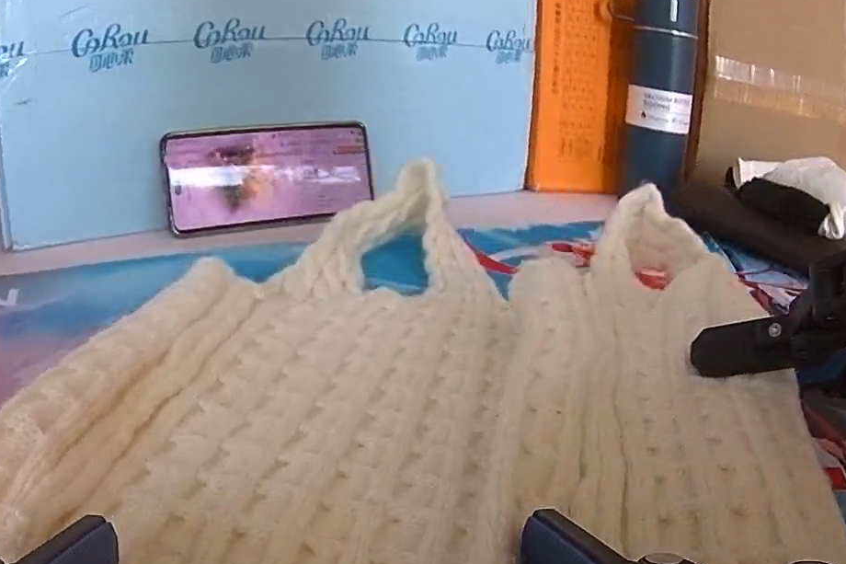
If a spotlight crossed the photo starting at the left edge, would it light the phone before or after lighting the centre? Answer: Before.
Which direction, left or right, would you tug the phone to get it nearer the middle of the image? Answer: Right.
